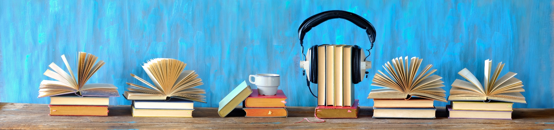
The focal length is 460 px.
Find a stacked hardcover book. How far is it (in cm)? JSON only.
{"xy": [166, 90], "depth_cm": 125.2}
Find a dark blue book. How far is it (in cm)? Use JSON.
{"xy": [164, 104], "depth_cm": 124.9}
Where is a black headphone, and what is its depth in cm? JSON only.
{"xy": [354, 50], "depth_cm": 121.2}
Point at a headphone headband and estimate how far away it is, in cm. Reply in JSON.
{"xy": [334, 15], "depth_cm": 125.2}
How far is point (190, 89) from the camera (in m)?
1.292
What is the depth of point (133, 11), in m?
1.428
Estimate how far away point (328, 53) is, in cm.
122.4
